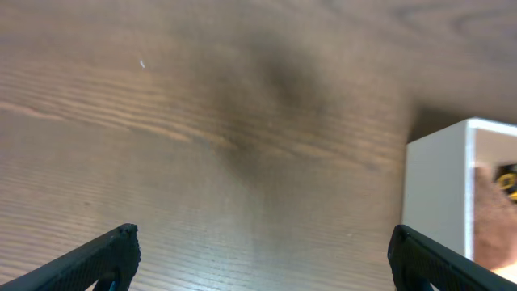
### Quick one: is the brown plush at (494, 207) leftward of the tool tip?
no

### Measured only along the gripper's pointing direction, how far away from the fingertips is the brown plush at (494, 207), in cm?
12.1

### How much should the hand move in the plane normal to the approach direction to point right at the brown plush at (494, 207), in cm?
right: 21.8, down: 8.5

